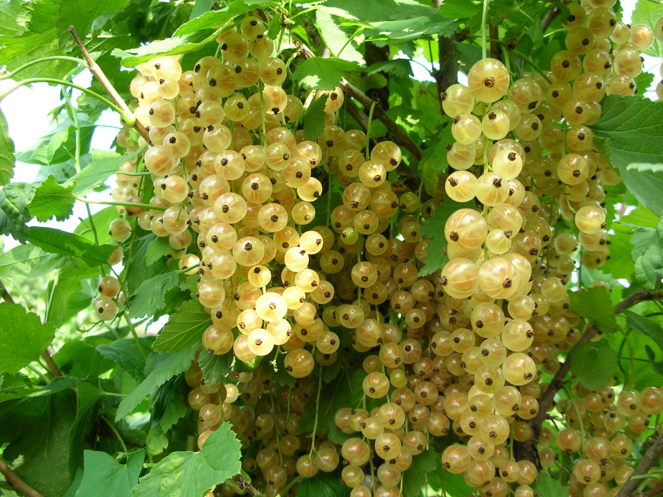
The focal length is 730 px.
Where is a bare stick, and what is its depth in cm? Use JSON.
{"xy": [107, 84], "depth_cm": 22.7}
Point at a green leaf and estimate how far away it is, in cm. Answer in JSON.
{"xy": [166, 46], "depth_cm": 20.0}
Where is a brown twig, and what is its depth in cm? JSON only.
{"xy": [377, 111], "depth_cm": 23.2}
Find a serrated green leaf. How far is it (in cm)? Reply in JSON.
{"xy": [69, 245], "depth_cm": 24.9}
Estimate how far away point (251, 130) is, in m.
0.217
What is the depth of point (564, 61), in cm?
21.2
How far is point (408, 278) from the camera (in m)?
0.223
